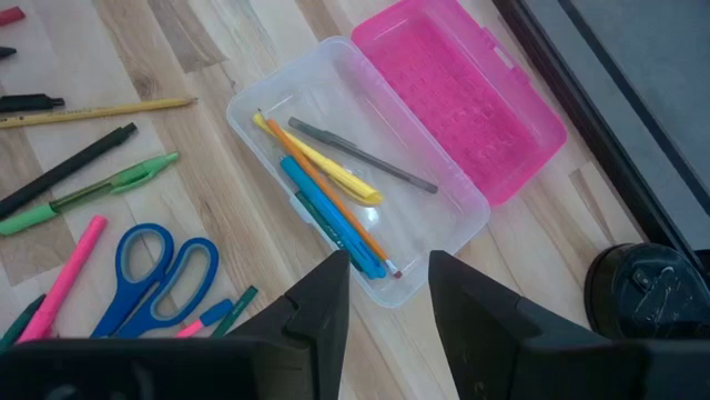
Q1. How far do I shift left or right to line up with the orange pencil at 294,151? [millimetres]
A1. 64 left

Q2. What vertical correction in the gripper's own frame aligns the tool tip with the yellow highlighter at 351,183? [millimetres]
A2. 41 down

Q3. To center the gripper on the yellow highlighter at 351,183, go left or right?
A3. left

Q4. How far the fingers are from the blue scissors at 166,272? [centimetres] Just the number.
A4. 23.5

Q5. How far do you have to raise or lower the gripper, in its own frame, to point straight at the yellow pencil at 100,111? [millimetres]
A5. 22 up

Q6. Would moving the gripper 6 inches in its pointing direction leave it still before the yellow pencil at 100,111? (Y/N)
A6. Y

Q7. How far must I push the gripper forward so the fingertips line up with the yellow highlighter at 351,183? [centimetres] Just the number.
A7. 20.8

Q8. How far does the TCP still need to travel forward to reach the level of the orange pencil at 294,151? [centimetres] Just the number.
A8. 21.3

